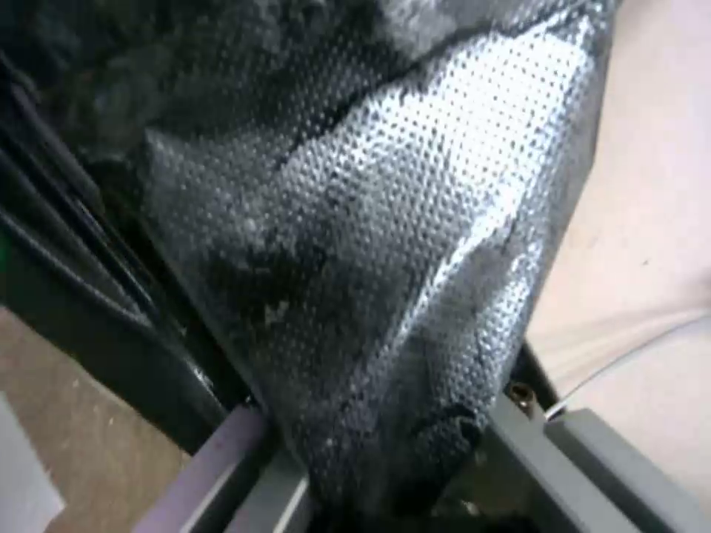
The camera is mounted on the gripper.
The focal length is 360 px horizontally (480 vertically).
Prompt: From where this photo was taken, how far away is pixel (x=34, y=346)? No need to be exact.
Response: Pixel (x=34, y=346) sits about 0.30 m away.

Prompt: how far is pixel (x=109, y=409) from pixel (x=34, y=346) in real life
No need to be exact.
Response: Approximately 0.07 m.

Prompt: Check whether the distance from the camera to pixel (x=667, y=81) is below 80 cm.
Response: Yes

